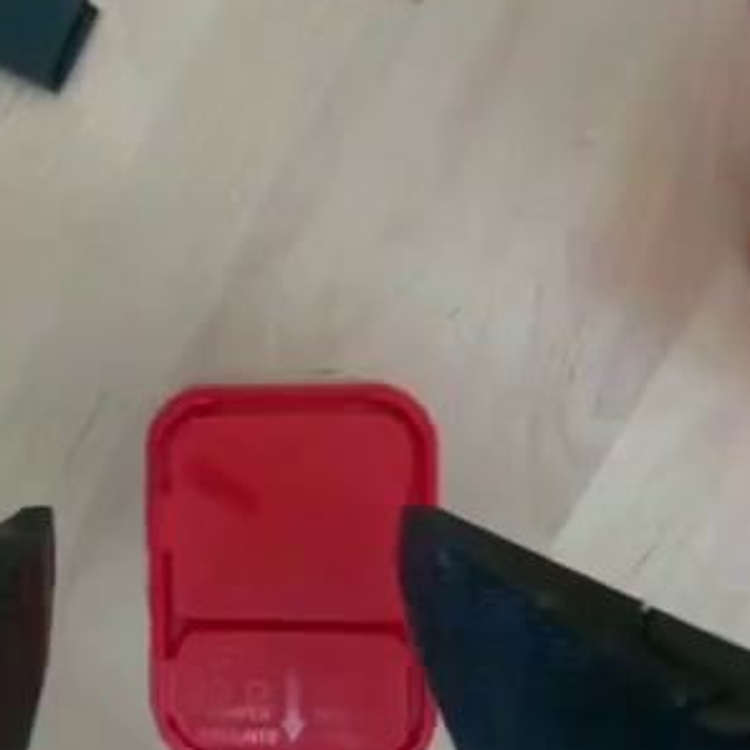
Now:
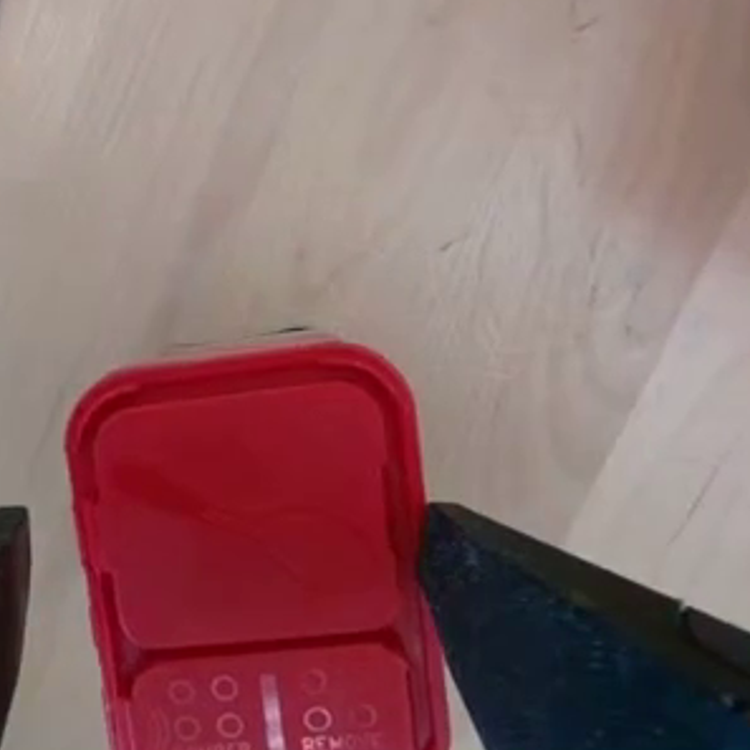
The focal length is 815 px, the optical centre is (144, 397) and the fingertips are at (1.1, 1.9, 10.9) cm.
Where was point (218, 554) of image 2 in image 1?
[265, 545]
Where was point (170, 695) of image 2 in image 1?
[209, 660]
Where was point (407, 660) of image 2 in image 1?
[408, 650]
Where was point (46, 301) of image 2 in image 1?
[95, 321]
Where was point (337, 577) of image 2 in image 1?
[360, 574]
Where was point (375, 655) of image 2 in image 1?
[384, 643]
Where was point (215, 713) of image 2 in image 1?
[245, 679]
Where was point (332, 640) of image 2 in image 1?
[350, 627]
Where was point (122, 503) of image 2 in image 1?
[190, 495]
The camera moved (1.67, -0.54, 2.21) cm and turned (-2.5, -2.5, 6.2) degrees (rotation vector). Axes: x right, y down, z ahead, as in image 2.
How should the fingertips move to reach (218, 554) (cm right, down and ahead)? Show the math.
In image 1: (265, 545)
Lens distortion: small
Corrected for the turn = (265, 545) rotated by (2.5, 2.5, -6.2) degrees = (314, 494)
Disparity in x = 314 - 218 = 96 px
Pixels from centre = 314 - 144 = 170 px
Depth = (focal length · move right - pixels from centre · move ahead) / disparity = (815 · 1.67 - 170 · 2.21) / 96 = (1361.05 - 375.7) / 96 = 985.35 / 96 = 10.3 cm
Right of the camera = (x - centre x) · depth / focal length = (218 - 144) · 10.3 / 815 = 0.9 cm
Down from the camera = (y - centre y) · depth / focal length = (554 - 397) · 10.3 / 815 = 2.0 cm
Offset = (right, down, depth) - fingertips = (0.9, 2.0, 10.3) - (1.1, 1.9, 10.9) = (-0.2, 0.1, -0.6) cm
Is that point where the fingertips would close? yes
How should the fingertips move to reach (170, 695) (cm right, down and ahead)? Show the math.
In image 1: (209, 660)
Lens distortion: small
Corrected for the turn = (209, 660) rotated by (2.5, 2.5, -6.2) degrees = (270, 612)
Disparity in x = 270 - 170 = 100 px
Pixels from centre = 270 - 144 = 126 px
Depth = (focal length · move right - pixels from centre · move ahead) / disparity = (815 · 1.67 - 126 · 2.21) / 100 = (1361.05 - 278.46) / 100 = 1082.59 / 100 = 10.8 cm
Right of the camera = (x - centre x) · depth / focal length = (170 - 144) · 10.8 / 815 = 0.3 cm
Down from the camera = (y - centre y) · depth / focal length = (695 - 397) · 10.8 / 815 = 3.9 cm
Offset = (right, down, depth) - fingertips = (0.3, 3.9, 10.8) - (1.1, 1.9, 10.9) = (-0.8, 2.0, -0.1) cm
Is that point where the fingertips would close? no
